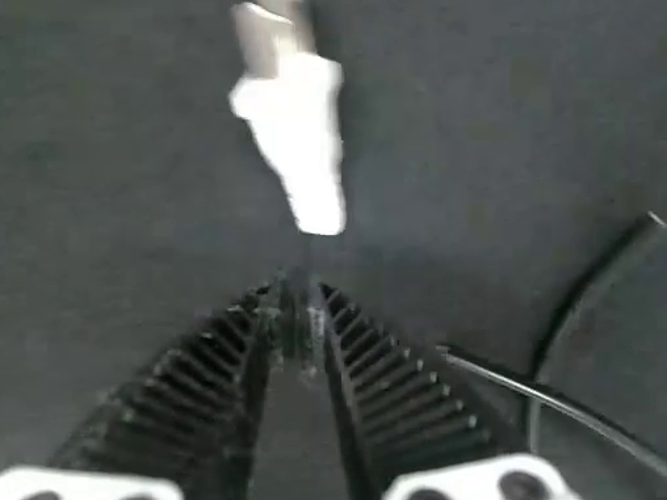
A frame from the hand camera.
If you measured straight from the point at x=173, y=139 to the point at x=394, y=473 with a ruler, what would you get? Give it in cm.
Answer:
approx. 9.3 centimeters
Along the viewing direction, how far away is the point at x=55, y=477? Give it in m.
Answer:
approx. 0.076 meters
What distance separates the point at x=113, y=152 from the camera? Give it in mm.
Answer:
approx. 141 millimeters
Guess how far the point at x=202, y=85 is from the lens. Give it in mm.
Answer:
approx. 136 millimeters
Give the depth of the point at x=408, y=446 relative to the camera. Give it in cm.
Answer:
approx. 9.0 centimeters
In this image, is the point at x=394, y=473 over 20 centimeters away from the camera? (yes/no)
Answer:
no
